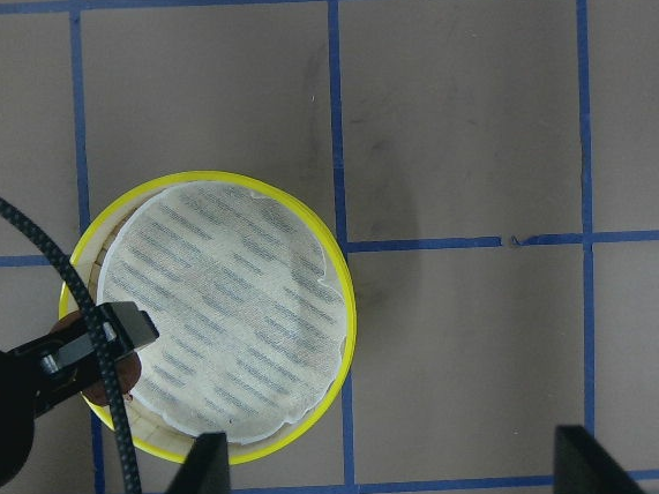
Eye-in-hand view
How far away does pixel (603, 307) sit from the point where this was shot? (Unit: cm) Answer in a sentence.
=> Its depth is about 51.1 centimetres.
How far away does pixel (596, 169) sit from the point where this was shot? (Unit: cm) Answer in a sentence.
=> Its depth is about 50.3 centimetres.
How far away does pixel (390, 337) sit from the point where this was shot? (Unit: cm) Answer in a sentence.
=> Its depth is about 51.9 centimetres.
How far away does pixel (5, 120) sit from the point where this was shot? (Unit: cm) Answer in a sentence.
=> Its depth is about 51.5 centimetres.
How far away does pixel (511, 92) sit from the point where this was shot? (Unit: cm) Answer in a sentence.
=> Its depth is about 50.0 centimetres.
